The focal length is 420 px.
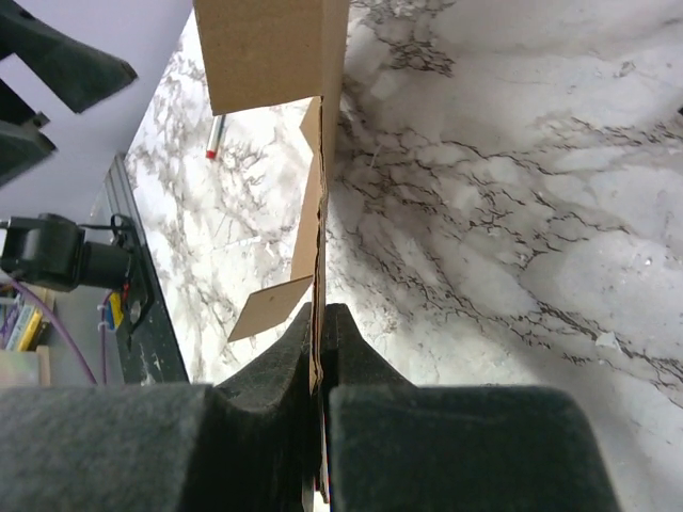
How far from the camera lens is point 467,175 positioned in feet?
0.839

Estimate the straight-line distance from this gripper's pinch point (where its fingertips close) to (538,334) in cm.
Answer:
12.3

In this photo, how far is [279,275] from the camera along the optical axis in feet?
1.202

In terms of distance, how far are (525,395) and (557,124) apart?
0.754 ft

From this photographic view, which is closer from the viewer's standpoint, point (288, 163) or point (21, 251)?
point (288, 163)

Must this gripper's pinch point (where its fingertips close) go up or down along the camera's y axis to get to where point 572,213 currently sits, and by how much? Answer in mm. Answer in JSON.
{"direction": "up", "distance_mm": 40}

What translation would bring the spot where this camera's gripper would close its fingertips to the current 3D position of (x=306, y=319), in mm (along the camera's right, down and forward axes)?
(-4, 0, -27)

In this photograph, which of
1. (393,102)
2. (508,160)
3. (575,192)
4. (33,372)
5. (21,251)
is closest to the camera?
(575,192)

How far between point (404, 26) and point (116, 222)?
570 millimetres

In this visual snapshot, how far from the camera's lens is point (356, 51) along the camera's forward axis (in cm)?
35.2

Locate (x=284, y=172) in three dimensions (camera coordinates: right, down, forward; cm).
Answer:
(-5.5, -8.0, 39.1)

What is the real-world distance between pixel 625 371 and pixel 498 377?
0.058m

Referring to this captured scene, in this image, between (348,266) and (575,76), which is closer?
(575,76)

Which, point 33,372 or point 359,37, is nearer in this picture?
point 359,37

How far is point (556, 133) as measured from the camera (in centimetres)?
22.3

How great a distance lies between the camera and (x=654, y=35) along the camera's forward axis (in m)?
0.200

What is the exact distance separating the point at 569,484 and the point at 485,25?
300mm

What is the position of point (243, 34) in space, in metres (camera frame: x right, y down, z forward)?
(-0.026, -0.059, 0.110)

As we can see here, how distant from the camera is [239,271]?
1.352 feet

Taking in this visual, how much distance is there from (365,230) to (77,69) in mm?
230

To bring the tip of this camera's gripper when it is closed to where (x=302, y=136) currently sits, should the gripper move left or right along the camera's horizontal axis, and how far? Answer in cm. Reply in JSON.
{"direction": "left", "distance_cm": 3.1}

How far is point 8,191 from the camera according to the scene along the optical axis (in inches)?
28.85

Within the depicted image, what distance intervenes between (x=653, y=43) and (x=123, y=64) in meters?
0.311

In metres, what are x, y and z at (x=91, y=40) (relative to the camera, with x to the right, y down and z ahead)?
(-0.394, -0.340, 0.648)

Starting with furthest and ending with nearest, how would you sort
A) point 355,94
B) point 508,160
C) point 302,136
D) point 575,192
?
1. point 302,136
2. point 355,94
3. point 508,160
4. point 575,192

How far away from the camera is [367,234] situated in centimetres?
30.4

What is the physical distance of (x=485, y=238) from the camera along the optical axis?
0.240 metres
